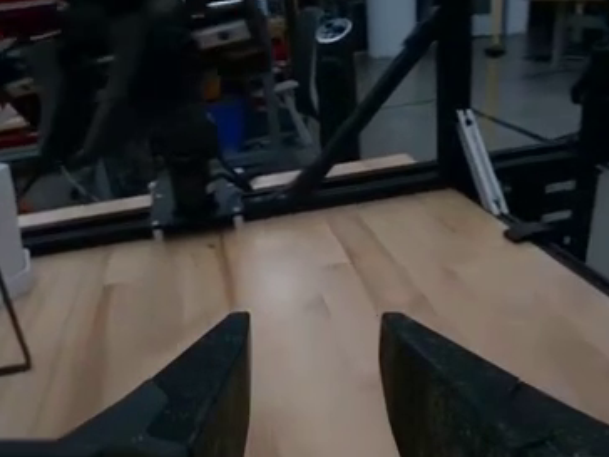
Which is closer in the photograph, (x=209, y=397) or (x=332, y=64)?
(x=209, y=397)

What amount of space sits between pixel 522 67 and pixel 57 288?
207.43 inches

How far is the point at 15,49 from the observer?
0.323m

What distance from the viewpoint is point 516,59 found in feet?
17.264

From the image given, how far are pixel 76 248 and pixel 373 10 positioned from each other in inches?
178.85

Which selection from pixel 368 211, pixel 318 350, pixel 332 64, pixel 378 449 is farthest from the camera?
pixel 332 64

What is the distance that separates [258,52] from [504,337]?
0.309 m

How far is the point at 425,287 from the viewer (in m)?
0.541

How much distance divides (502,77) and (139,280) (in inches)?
190.47

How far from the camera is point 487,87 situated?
448.0cm

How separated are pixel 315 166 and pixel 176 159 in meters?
0.188

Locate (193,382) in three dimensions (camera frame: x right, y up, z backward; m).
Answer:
(-0.015, -0.021, -0.073)

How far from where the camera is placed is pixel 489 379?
77mm

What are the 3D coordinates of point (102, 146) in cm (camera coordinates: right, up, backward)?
(-10.3, 4.2, -27.1)

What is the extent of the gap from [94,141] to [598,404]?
366 millimetres

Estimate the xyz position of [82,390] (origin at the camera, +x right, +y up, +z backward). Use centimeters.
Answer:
(-18.4, -13.5, -43.5)

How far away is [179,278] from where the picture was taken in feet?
1.979

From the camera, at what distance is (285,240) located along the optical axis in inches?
26.54

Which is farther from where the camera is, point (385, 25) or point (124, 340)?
point (385, 25)

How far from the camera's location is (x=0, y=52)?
323mm

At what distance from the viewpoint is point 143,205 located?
2.662ft

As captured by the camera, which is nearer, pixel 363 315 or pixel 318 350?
pixel 318 350

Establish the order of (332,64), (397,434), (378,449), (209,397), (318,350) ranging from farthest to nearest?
(332,64)
(318,350)
(378,449)
(397,434)
(209,397)
